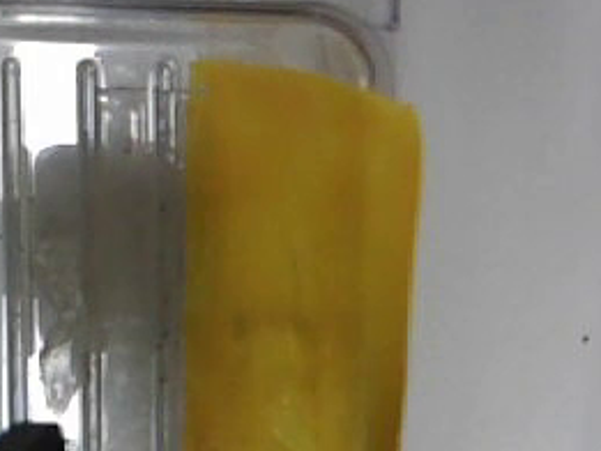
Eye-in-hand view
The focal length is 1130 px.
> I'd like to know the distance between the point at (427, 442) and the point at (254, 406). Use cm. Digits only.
3.9
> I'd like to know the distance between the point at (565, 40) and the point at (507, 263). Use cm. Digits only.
3.7
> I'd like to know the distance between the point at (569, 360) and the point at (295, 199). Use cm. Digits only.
6.8
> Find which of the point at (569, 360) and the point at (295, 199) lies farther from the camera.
point at (569, 360)
